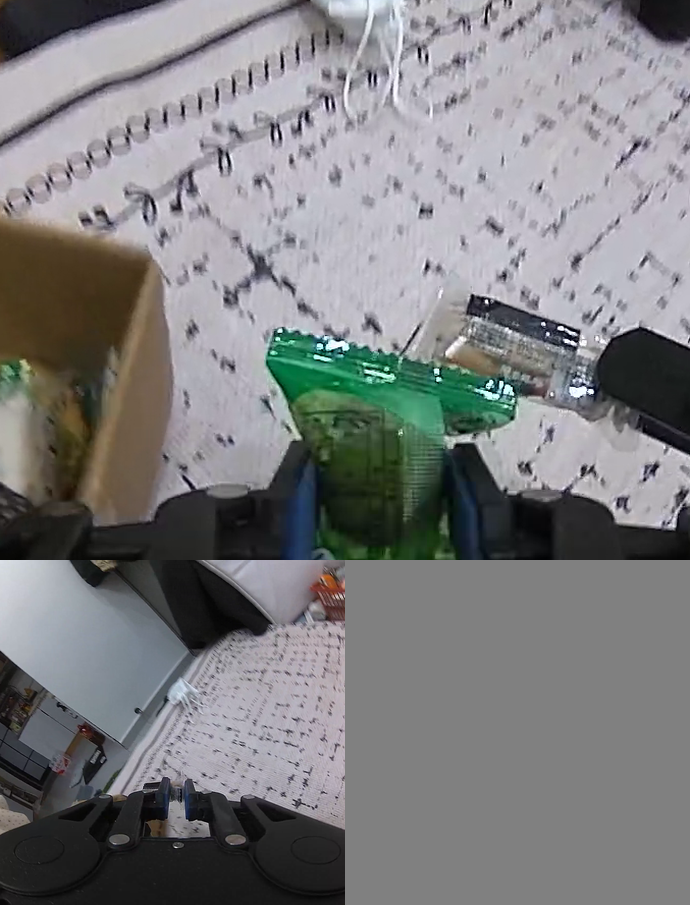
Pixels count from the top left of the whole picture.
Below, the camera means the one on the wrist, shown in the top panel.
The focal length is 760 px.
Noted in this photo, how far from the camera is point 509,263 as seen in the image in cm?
34.0

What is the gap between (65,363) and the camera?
0.236 m

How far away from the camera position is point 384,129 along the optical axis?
1.220 feet

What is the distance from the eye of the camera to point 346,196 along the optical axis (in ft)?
1.126

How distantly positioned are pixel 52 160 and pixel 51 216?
29 millimetres

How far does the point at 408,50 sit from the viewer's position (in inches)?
16.08

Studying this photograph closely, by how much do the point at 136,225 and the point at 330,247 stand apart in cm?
8.4

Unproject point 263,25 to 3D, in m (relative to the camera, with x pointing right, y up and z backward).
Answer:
(-0.045, 0.137, -0.392)

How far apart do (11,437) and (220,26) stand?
0.867ft

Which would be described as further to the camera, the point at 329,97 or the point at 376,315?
the point at 329,97

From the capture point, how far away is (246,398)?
0.928 feet

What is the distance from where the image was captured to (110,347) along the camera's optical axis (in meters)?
0.228

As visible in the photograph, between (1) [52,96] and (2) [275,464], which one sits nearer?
(2) [275,464]

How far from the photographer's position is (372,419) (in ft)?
0.435

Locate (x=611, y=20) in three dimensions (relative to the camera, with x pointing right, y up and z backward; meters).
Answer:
(0.178, 0.175, -0.468)

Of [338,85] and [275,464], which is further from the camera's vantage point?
[338,85]

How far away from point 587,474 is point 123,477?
190 millimetres
